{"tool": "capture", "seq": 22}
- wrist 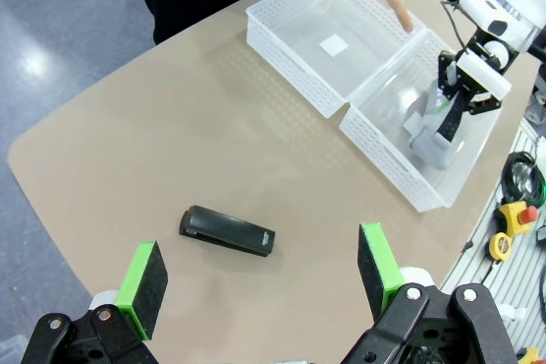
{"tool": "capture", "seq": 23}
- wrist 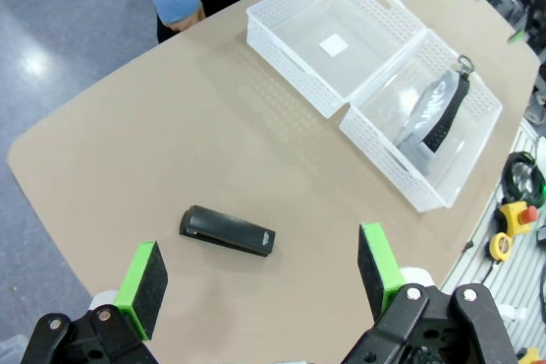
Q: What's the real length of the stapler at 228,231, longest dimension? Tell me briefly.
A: Estimated 11.7 cm.
